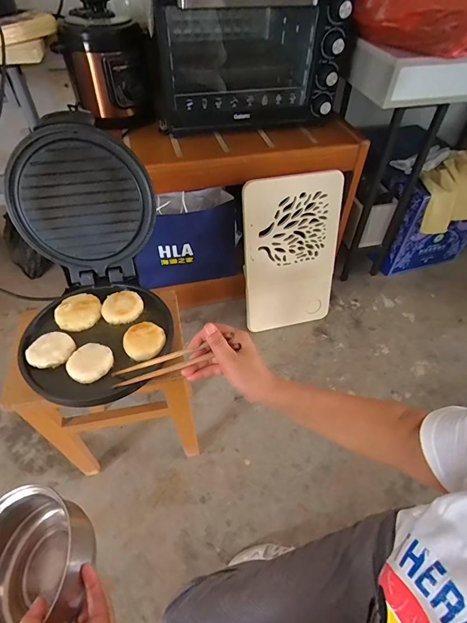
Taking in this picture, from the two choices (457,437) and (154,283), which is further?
(154,283)

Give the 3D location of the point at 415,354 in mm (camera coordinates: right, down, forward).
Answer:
(624, 147, 1178)

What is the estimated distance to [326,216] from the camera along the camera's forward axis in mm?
1040

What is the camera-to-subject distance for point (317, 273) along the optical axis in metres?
1.145

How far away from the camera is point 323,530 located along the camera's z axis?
83.1cm

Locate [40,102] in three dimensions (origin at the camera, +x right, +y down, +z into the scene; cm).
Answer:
(-65.2, -70.5, 116.3)

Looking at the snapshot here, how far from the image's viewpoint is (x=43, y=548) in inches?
17.42

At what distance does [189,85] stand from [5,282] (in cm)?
98.9

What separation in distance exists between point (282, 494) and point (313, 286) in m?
0.641

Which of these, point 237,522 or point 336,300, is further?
point 336,300

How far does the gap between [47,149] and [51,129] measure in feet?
0.103

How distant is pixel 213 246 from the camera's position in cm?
108.6

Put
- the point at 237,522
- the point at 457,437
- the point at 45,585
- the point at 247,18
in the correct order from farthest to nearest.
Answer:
the point at 247,18
the point at 237,522
the point at 45,585
the point at 457,437

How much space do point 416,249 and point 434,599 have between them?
1357 mm

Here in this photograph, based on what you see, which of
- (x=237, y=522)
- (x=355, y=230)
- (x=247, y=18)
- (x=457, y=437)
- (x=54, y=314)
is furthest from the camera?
(x=355, y=230)

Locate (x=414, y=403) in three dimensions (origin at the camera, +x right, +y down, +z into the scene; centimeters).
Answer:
(56.8, 28.7, 107.9)

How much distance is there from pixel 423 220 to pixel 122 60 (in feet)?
3.552

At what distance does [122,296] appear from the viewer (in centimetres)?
64.4

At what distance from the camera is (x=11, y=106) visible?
0.931m

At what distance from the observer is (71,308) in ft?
2.047

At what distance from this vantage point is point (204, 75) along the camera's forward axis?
1.143 m

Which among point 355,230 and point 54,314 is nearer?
point 54,314

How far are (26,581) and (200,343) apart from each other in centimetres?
36.2
